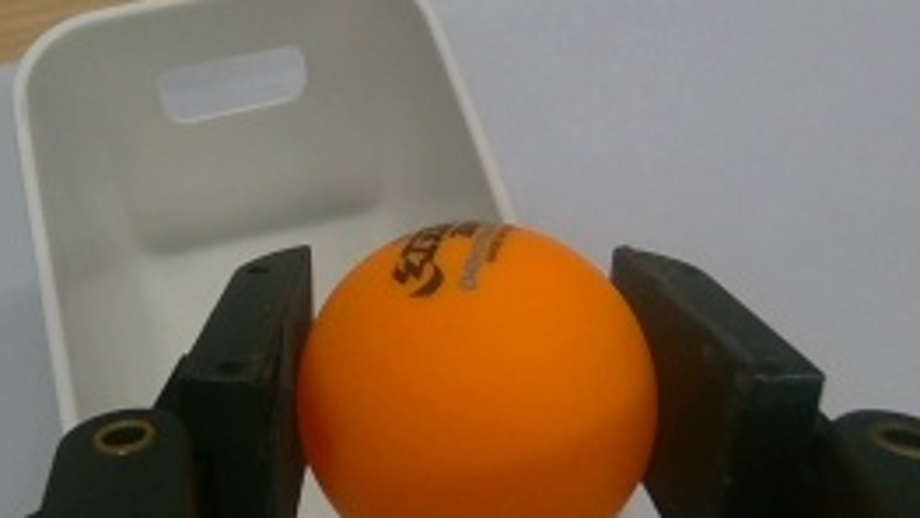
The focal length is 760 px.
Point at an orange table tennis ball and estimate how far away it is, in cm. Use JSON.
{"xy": [512, 407], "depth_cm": 7.7}
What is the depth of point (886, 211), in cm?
27.9
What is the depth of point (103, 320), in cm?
19.0
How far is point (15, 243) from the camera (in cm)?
26.4
